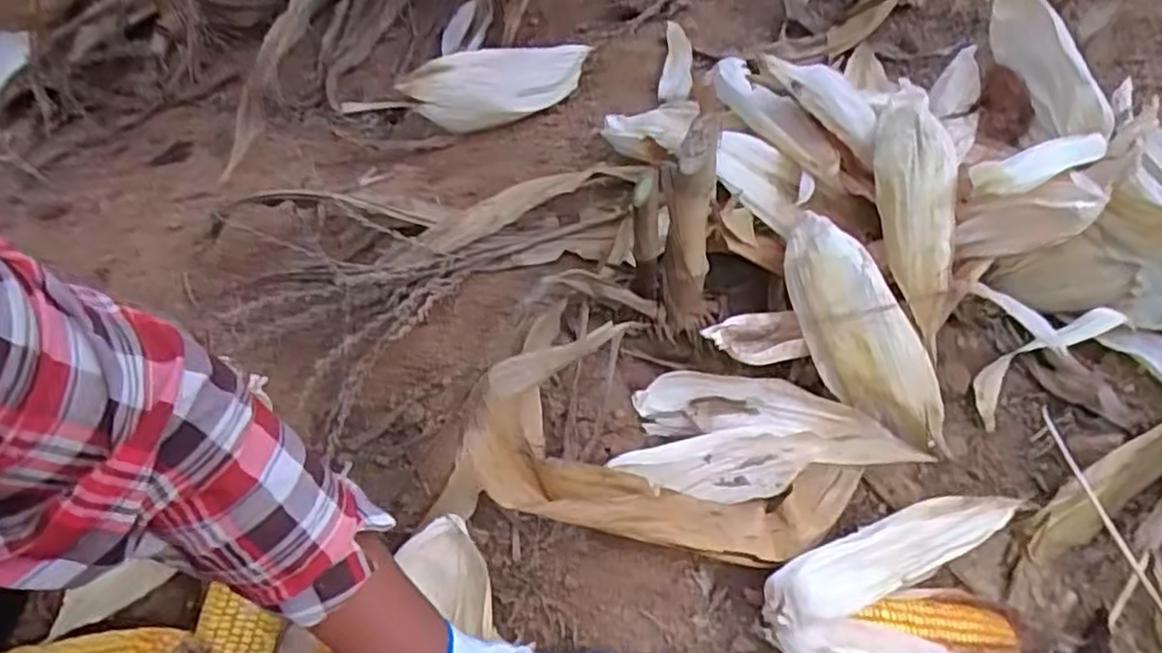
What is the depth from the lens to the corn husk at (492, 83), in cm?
88.3
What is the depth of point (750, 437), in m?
0.573
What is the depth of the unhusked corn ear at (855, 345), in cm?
62.6
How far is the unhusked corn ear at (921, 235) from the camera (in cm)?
65.7
